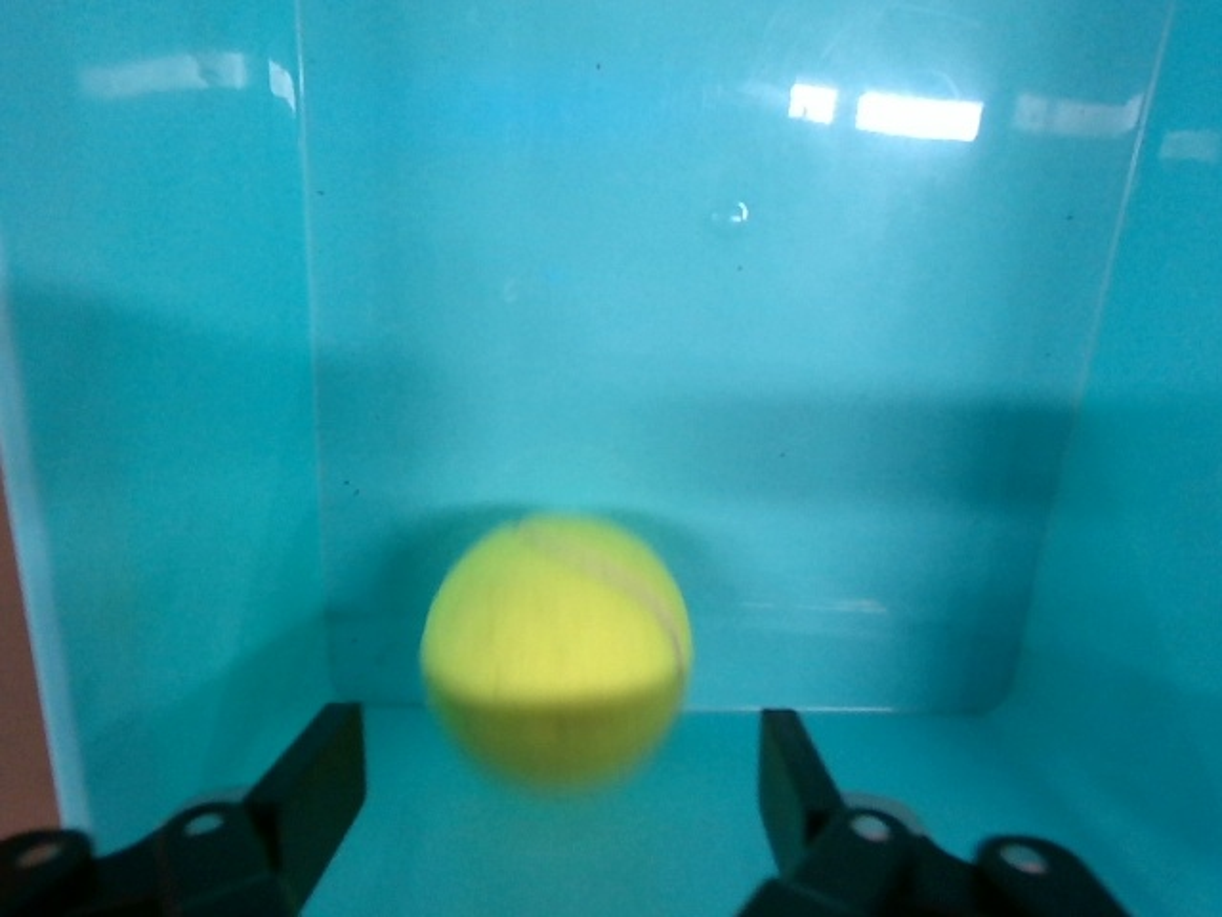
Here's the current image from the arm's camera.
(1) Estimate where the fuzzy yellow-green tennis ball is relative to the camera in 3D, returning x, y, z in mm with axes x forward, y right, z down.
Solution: 188, -15, 44
